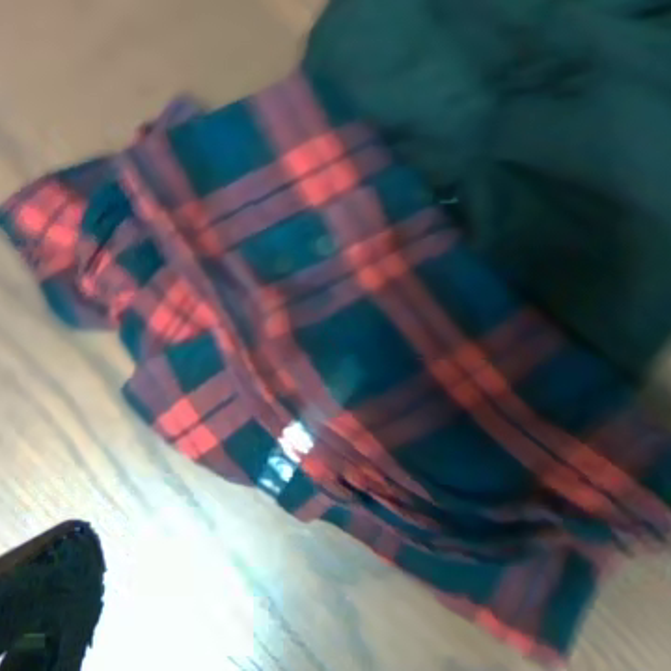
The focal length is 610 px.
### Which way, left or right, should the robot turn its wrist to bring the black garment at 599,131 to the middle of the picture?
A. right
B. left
A

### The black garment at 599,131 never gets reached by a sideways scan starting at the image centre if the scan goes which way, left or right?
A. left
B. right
A

